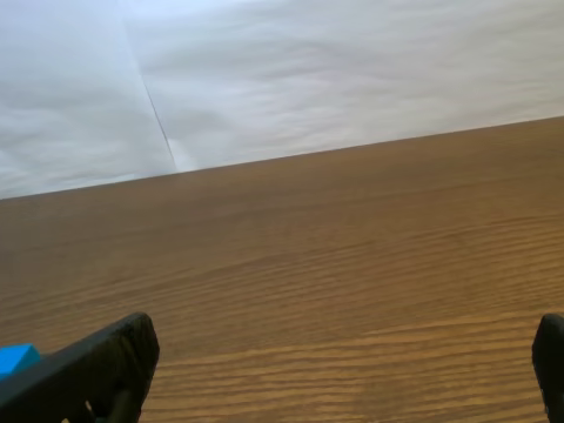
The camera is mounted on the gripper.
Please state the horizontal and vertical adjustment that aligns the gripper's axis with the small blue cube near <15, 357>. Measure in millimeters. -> 261 millimeters left and 170 millimeters down
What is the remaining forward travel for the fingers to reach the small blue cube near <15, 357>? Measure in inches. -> about 5.4 inches
